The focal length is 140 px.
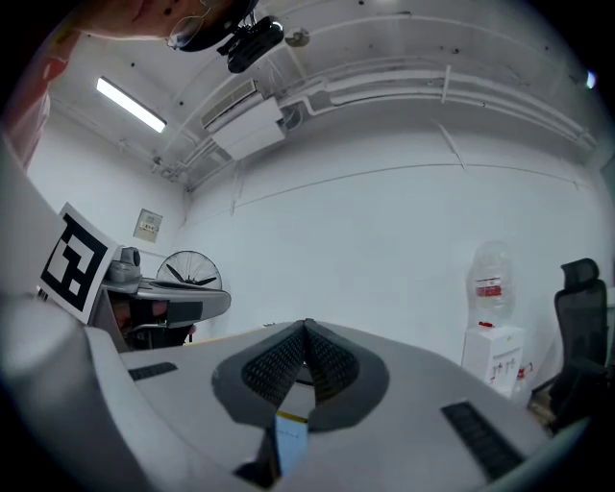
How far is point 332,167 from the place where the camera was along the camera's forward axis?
1.305 metres

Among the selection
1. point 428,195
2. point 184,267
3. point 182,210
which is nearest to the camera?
point 428,195

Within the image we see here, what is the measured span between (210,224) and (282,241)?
1395mm

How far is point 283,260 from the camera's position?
1.247 metres

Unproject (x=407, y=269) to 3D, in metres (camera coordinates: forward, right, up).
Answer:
(0.847, 0.671, -0.137)

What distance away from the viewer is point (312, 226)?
4.014ft

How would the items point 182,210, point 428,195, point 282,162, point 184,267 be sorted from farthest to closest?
point 182,210
point 282,162
point 184,267
point 428,195

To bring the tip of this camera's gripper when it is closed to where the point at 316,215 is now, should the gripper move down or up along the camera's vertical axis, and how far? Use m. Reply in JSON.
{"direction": "up", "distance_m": 0.341}

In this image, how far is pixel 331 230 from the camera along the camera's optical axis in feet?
3.759

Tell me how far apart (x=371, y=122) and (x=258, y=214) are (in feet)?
5.562

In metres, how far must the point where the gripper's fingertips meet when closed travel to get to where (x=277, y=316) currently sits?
1.177

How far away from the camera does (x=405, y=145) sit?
41.59 inches

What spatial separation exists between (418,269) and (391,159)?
3.198 ft

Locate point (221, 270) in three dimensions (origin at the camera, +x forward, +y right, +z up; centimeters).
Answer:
(156.0, -100.7, -25.4)

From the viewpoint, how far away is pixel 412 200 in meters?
0.935

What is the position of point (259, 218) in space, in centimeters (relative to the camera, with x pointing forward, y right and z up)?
(151.2, -50.9, 32.9)

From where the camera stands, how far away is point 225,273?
1.519 m

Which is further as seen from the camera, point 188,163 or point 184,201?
point 184,201

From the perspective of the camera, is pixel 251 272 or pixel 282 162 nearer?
pixel 251 272

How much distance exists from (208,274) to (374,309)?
5.139 ft

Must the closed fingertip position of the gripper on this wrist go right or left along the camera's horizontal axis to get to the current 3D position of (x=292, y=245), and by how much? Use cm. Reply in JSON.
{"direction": "left", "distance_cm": 11.8}

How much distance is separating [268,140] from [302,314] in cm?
194.5

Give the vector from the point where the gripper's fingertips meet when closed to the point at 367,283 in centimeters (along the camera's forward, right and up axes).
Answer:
(82.7, 42.0, -18.6)

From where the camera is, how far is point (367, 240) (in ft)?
3.309

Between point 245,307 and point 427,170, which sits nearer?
point 427,170

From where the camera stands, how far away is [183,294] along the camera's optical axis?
108 millimetres

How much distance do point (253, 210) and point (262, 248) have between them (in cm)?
51.8
